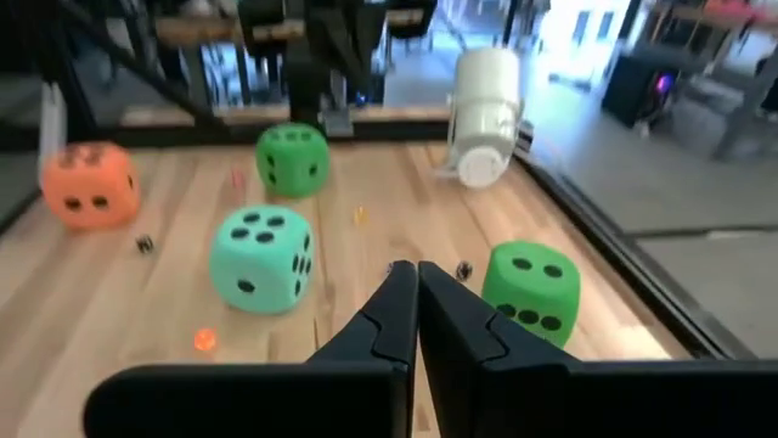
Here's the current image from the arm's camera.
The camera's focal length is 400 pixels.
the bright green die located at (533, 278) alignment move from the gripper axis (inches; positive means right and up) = 4.5, -4.5
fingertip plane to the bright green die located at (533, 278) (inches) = 8.2
